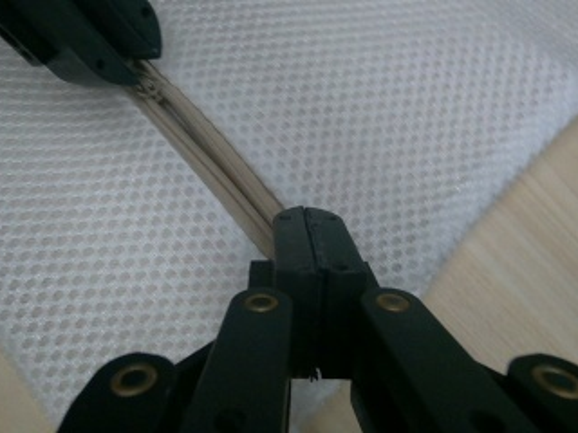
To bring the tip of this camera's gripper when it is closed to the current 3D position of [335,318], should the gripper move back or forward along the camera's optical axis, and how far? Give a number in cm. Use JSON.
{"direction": "back", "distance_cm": 4.2}

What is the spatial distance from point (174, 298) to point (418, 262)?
7.4 cm

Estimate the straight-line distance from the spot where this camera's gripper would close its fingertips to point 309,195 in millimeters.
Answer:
16

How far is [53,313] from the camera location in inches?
3.85

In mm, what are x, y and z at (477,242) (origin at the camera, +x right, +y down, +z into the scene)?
(60, 8, 128)

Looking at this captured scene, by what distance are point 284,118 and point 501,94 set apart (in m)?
0.077

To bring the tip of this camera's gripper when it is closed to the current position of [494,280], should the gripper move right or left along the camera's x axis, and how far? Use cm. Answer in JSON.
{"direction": "right", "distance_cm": 6.1}

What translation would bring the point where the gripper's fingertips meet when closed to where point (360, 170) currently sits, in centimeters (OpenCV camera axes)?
(2.0, -2.1, 1.6)

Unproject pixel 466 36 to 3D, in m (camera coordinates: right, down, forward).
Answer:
(0.064, -0.065, 0.145)

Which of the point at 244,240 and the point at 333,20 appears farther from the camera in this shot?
the point at 333,20

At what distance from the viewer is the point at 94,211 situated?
11.0cm

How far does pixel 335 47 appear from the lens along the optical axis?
0.456 ft

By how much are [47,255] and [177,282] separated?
45mm

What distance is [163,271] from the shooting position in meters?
0.101

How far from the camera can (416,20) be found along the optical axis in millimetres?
145

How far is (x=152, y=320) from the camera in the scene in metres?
0.097

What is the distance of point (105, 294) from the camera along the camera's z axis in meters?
0.098

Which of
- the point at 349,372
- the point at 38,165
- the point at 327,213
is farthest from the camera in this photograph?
the point at 38,165

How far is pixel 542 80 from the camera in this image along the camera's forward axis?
14.3 centimetres

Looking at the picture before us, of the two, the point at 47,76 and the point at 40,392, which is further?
the point at 47,76

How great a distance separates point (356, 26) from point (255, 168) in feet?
0.215

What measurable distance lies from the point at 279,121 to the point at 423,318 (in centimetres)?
8.7

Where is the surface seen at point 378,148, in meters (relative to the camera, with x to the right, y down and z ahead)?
(0.029, -0.022, 0.131)

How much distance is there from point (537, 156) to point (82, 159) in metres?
0.151

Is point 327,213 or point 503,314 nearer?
point 327,213

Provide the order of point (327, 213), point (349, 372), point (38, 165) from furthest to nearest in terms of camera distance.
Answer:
point (38, 165), point (327, 213), point (349, 372)

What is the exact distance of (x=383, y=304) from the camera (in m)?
0.066
